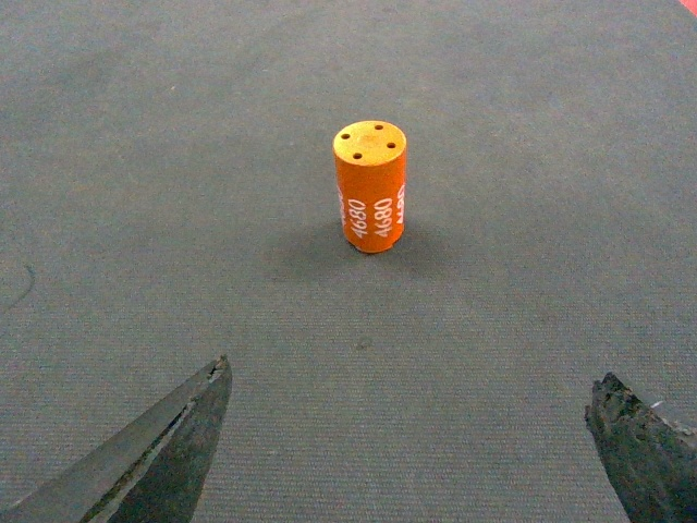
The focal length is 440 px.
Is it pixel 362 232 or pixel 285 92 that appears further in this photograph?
pixel 285 92

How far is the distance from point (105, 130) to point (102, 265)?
18.4 centimetres

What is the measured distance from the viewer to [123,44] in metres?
0.54

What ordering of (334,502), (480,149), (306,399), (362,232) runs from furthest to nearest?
(480,149)
(362,232)
(306,399)
(334,502)

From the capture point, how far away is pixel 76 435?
23.2 centimetres

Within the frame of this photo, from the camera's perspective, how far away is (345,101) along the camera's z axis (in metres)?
0.43

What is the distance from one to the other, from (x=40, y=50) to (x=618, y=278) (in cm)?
68.4

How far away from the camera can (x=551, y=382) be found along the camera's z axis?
0.24 m

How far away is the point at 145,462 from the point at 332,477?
16.3 cm

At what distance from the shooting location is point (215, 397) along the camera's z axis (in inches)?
3.54

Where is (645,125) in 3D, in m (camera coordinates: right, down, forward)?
(0.252, -0.127, 0.380)

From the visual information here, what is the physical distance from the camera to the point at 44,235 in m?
0.33

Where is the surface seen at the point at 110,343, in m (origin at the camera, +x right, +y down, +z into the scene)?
(-0.153, 0.045, 0.266)

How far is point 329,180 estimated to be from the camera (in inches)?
13.84

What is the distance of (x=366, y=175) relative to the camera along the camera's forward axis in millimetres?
248

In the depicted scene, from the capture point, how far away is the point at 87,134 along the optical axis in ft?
1.36

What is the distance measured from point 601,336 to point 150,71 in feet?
1.71

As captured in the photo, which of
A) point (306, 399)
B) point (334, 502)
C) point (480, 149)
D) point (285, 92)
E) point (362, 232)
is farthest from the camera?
point (285, 92)

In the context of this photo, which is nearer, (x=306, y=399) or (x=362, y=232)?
(x=306, y=399)

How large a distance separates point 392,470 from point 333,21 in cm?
54.2

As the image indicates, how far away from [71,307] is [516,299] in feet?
0.95

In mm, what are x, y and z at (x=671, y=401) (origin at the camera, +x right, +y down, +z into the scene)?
(164, 69, 227)

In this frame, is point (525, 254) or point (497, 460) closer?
point (497, 460)
